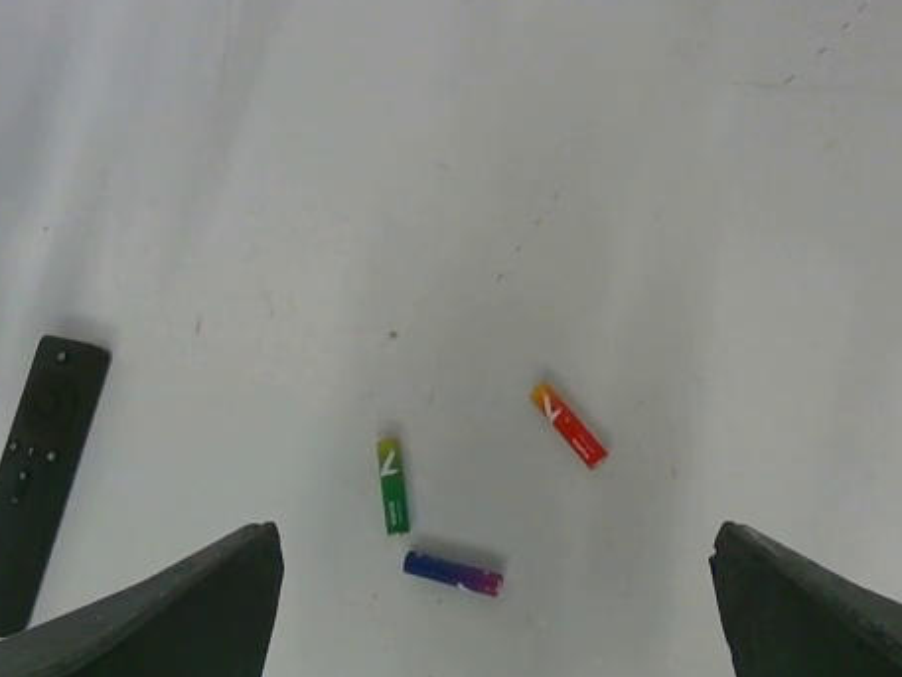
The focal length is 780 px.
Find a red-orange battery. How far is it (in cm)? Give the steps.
Pixel: (551, 403)
Edge pixels: (536, 387), (601, 463)
Size in the image = sqrt((601 - 536)**2 + (463 - 387)**2) = 100 px
Physical size ~ 4.4 cm
Distance from the camera = focal length * physical size / size in the image = 780 * 4.4 / 100 = 34.3 cm
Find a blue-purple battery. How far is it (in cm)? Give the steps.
Pixel: (419, 565)
Edge pixels: (405, 560), (501, 587)
Size in the image = sqrt((501 - 405)**2 + (587 - 560)**2) = 100 px
Physical size ~ 4.4 cm
Distance from the camera = focal length * physical size / size in the image = 780 * 4.4 / 100 = 34.3 cm
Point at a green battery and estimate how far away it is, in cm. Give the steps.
Pixel: (387, 447)
Edge pixels: (387, 438), (399, 534)
Size in the image = sqrt((399 - 387)**2 + (534 - 438)**2) = 97 px
Physical size ~ 4.4 cm
Distance from the camera = focal length * physical size / size in the image = 780 * 4.4 / 97 = 35.4 cm
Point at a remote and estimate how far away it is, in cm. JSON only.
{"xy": [46, 439], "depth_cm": 38.4}
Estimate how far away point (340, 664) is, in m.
0.343
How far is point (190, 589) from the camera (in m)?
0.108
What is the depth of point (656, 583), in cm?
32.0
